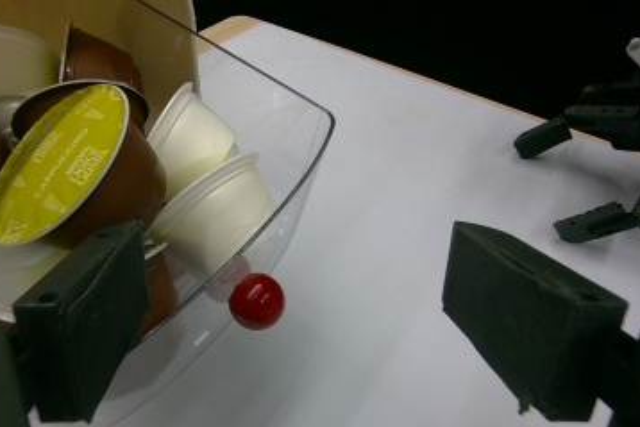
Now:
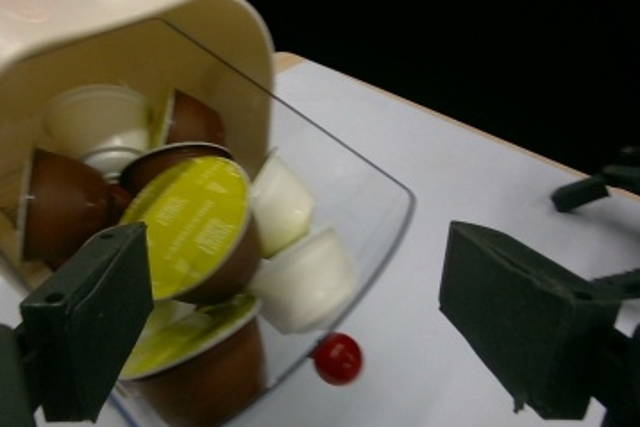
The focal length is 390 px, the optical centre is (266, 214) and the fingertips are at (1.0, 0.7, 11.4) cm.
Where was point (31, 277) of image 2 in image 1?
out of view
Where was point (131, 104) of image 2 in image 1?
[27, 49]
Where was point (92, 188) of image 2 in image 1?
out of view
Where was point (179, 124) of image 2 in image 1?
[79, 64]
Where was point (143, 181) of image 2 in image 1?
[29, 124]
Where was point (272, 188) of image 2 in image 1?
[181, 122]
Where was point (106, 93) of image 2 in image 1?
out of view
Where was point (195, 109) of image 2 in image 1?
[99, 50]
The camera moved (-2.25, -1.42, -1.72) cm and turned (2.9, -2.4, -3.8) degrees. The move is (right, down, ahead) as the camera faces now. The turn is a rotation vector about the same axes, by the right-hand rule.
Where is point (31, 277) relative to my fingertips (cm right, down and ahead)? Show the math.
Same point in image 1: out of view, so can't triangulate
Estimated depth ~ 14.9 cm
Right of the camera = (x - centre x) * depth / focal length = (31 - 266) * 14.9 / 390 = -9.0 cm
Down from the camera = (y - centre y) * depth / focal length = (277 - 214) * 14.9 / 390 = 2.4 cm
Offset = (right, down, depth) - fingertips = (-9.0, 2.4, 14.9) - (1.0, 0.7, 11.4) = (-10.0, 1.7, 3.5) cm
Between the fingers? no
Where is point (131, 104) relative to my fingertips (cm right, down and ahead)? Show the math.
Same point in image 1: (27, 49)
Lens distortion: small
Without the rotation = (27, 49) rotated by (-2.9, 2.4, 3.8) degrees = (64, 61)
Shift in x = 64 - 131 = -67 px
Pixels from centre = 64 - 266 = -202 px
Depth = (focal length * move right - pixels from centre * move ahead) / shift = (390 * (-2.25) - (-202) * (-1.72)) / (-67) = (-877.5 - 347.44) / (-67) = -1224.94 / (-67) = 18.3 cm
Right of the camera = (x - centre x) * depth / focal length = (131 - 266) * 18.3 / 390 = -6.3 cm
Down from the camera = (y - centre y) * depth / focal length = (104 - 214) * 18.3 / 390 = -5.2 cm
Offset = (right, down, depth) - fingertips = (-6.3, -5.2, 18.3) - (1.0, 0.7, 11.4) = (-7.3, -5.9, 6.9) cm
Between the fingers? no
